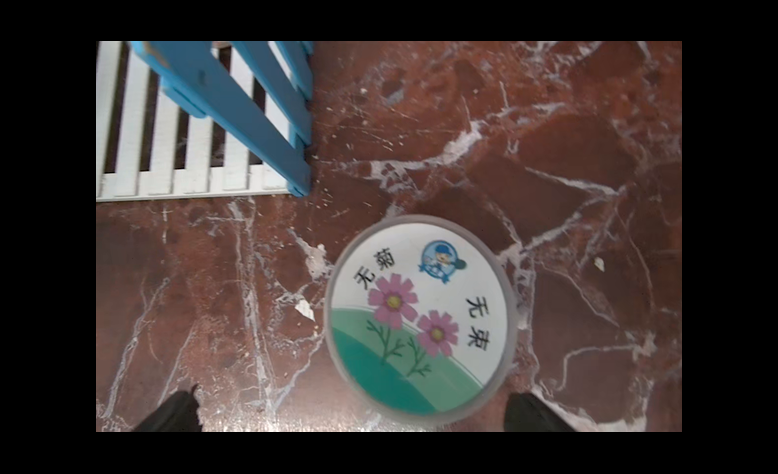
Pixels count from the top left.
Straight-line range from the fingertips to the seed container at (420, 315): 6.0 centimetres.
